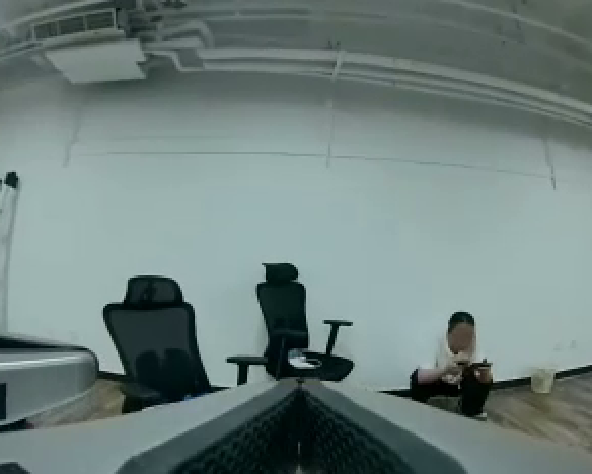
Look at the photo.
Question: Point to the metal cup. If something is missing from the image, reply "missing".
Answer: missing

Question: What is the depth value of point x=481, y=51, in m? Number only.
Answer: 2.46

Question: Give a pixel on a seated person, and its distance along the optical axis in m. If something is missing from the image, reply "missing".
Answer: x=463, y=359, 1.86 m

Question: distance point x=90, y=122 and point x=299, y=268
(Unit: m) Number only.
Answer: 2.42

